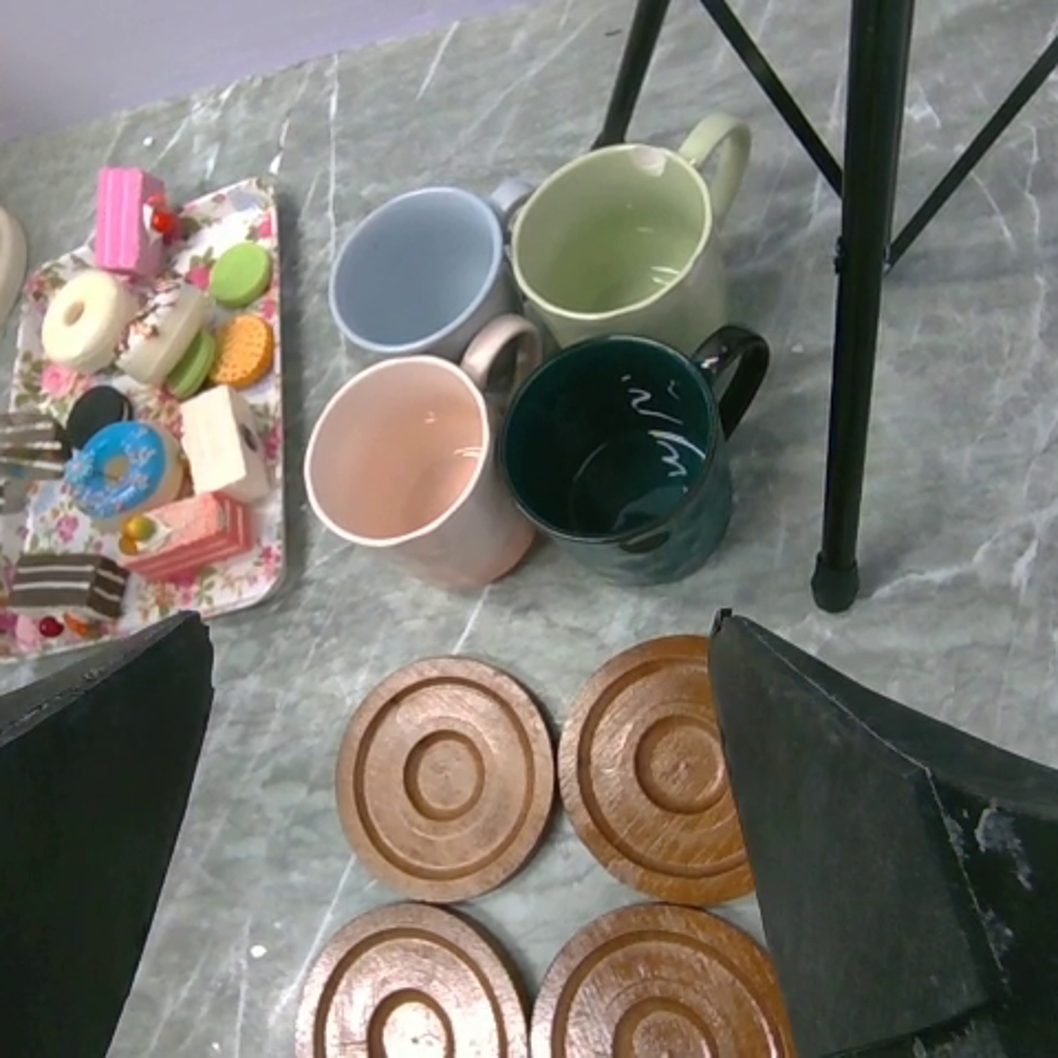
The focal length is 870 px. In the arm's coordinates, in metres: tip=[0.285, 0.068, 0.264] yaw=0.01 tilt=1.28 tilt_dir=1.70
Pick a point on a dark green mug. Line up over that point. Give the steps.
Dark green mug: at (613, 457)
Going straight down, the gripper lands at: (704, 770)
Error right in the image ≈ -0.028 m
Error up in the image ≈ 0.141 m
Image right, in the arm's axes = (cos(yaw), sin(yaw)) = (cos(0.01), sin(0.01)) = (1.000, 0.010)
Image up, in the arm's axes = (-sin(yaw), cos(yaw)) = (-0.010, 1.000)
Move = error right × image right + error up × image up = -0.028 × (1.000, 0.010) + 0.141 × (-0.010, 1.000) = (-0.029, 0.141) m
Target = tip + move = (0.285, 0.068) + (-0.029, 0.141) = (0.256, 0.209) m
Distance to move = √((-0.029)² + 0.141²) = 0.144 m
Lined up to begin with (within 0.02 m)? 0.144 ≥ 0.02, so no
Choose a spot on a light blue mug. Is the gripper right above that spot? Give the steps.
Light blue mug: at (422, 276)
Going straight down, the gripper lands at: (704, 770)
Error right in the image ≈ -0.104 m
Error up in the image ≈ 0.228 m
Image right, in the arm's axes = (cos(yaw), sin(yaw)) = (cos(0.01), sin(0.01)) = (1.000, 0.010)
Image up, in the arm's axes = (-sin(yaw), cos(yaw)) = (-0.010, 1.000)
Move = error right × image right + error up × image up = -0.104 × (1.000, 0.010) + 0.228 × (-0.010, 1.000) = (-0.106, 0.227) m
Target = tip + move = (0.285, 0.068) + (-0.106, 0.227) = (0.179, 0.295) m
Distance to move = √((-0.106)² + 0.227²) = 0.251 m
Lined up (within 0.02 m)? 0.251 ≥ 0.02, so no
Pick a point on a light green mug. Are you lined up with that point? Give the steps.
Light green mug: at (613, 252)
Going straight down, the gripper lands at: (704, 770)
Error right in the image ≈ -0.016 m
Error up in the image ≈ 0.237 m
Image right, in the arm's axes = (cos(yaw), sin(yaw)) = (cos(0.01), sin(0.01)) = (1.000, 0.010)
Image up, in the arm's axes = (-sin(yaw), cos(yaw)) = (-0.010, 1.000)
Move = error right × image right + error up × image up = -0.016 × (1.000, 0.010) + 0.237 × (-0.010, 1.000) = (-0.018, 0.237) m
Target = tip + move = (0.285, 0.068) + (-0.018, 0.237) = (0.267, 0.305) m
Distance to move = √((-0.018)² + 0.237²) = 0.238 m
Lined up (within 0.02 m)? 0.238 ≥ 0.02, so no
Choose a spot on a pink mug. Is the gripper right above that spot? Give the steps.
Pink mug: at (402, 474)
Going straight down, the gripper lands at: (704, 770)
Error right in the image ≈ -0.129 m
Error up in the image ≈ 0.141 m
Image right, in the arm's axes = (cos(yaw), sin(yaw)) = (cos(0.01), sin(0.01)) = (1.000, 0.010)
Image up, in the arm's axes = (-sin(yaw), cos(yaw)) = (-0.010, 1.000)
Move = error right × image right + error up × image up = -0.129 × (1.000, 0.010) + 0.141 × (-0.010, 1.000) = (-0.130, 0.140) m
Target = tip + move = (0.285, 0.068) + (-0.130, 0.140) = (0.155, 0.208) m
Distance to move = √((-0.130)² + 0.140²) = 0.191 m
Lined up (within 0.02 m)? 0.191 ≥ 0.02, so no
